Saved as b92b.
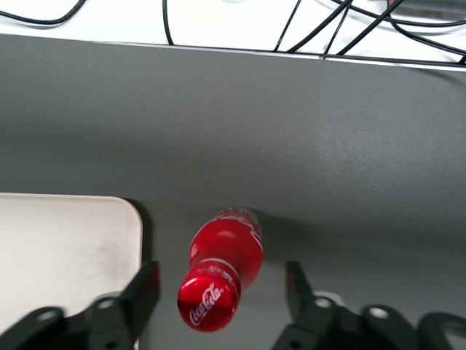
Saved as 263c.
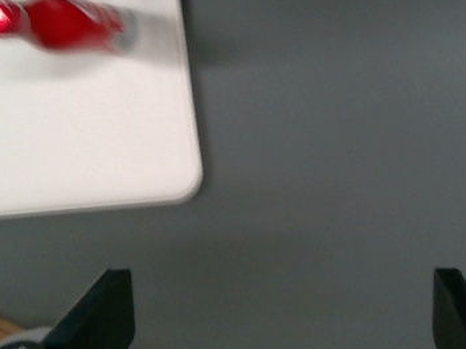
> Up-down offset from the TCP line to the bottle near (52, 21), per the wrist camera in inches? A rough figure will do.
Should be 3 inches up.
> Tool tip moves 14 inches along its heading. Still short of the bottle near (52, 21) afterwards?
No.
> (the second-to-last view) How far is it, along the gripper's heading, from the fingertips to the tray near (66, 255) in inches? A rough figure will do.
I'd say 6 inches.
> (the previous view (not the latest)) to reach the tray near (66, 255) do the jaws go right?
No.
